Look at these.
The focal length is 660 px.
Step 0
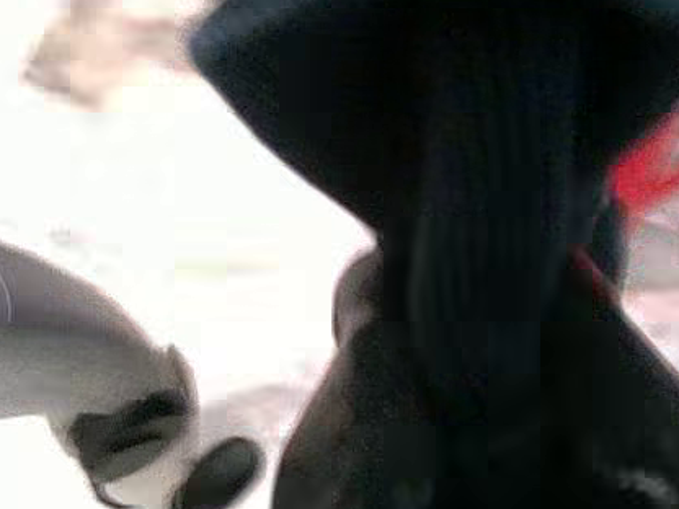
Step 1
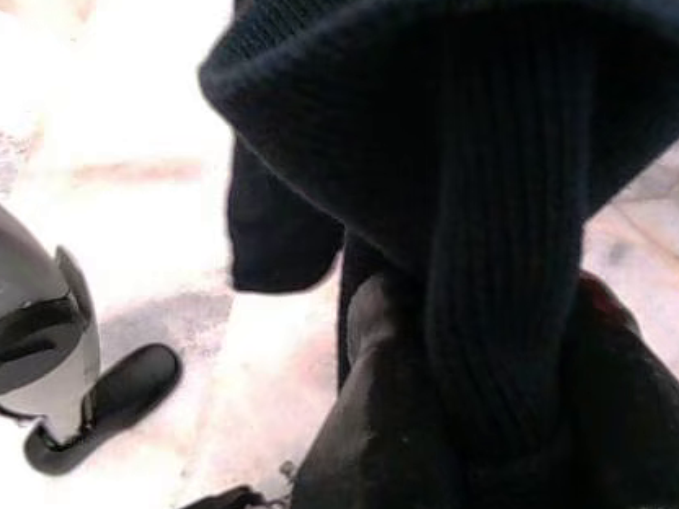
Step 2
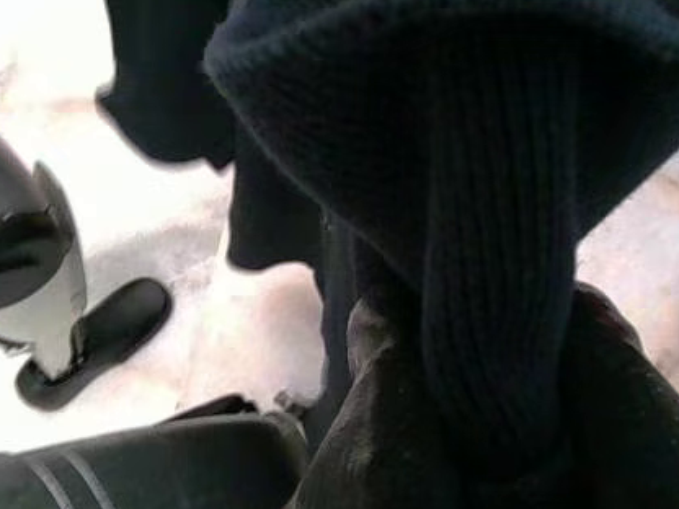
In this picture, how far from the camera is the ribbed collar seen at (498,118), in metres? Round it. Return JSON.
{"answer_m": 0.05}
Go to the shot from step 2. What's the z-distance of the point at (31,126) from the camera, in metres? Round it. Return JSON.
{"answer_m": 0.79}
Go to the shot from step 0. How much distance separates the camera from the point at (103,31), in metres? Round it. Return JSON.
{"answer_m": 1.07}
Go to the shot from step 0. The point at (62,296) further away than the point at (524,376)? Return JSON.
{"answer": true}
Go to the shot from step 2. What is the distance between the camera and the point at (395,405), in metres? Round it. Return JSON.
{"answer_m": 0.06}
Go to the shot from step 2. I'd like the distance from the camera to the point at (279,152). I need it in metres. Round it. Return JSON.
{"answer_m": 0.06}
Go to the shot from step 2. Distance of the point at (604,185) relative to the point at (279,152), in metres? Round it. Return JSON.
{"answer_m": 0.03}
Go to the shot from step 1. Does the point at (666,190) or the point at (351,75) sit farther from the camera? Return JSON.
{"answer": "point at (666,190)"}
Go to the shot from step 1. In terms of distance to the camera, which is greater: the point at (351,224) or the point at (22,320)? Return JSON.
{"answer": "point at (22,320)"}
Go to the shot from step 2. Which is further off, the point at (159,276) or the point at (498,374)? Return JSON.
{"answer": "point at (159,276)"}
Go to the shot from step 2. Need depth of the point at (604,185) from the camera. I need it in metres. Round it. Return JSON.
{"answer_m": 0.06}
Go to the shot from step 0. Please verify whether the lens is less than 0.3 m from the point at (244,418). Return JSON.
{"answer": false}
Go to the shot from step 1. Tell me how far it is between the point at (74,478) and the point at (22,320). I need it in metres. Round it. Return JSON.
{"answer_m": 0.37}
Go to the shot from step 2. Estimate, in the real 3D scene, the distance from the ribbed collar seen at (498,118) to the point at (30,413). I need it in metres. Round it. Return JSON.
{"answer_m": 0.74}
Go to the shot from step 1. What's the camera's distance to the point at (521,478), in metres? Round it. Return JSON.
{"answer_m": 0.06}
